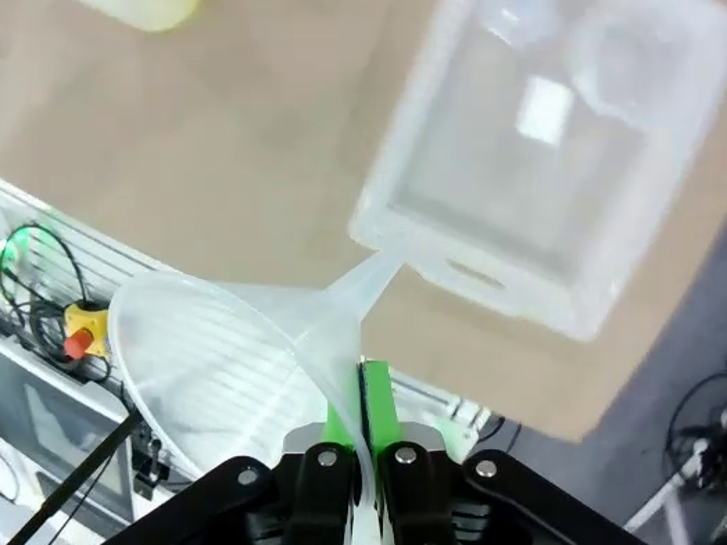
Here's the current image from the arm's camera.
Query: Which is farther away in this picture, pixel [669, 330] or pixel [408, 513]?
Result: pixel [669, 330]
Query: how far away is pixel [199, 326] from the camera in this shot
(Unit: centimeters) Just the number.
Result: 15.4
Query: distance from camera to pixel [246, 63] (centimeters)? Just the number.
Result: 43.6
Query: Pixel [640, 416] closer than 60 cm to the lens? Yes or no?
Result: No
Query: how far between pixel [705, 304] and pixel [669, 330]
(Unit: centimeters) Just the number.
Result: 13.9
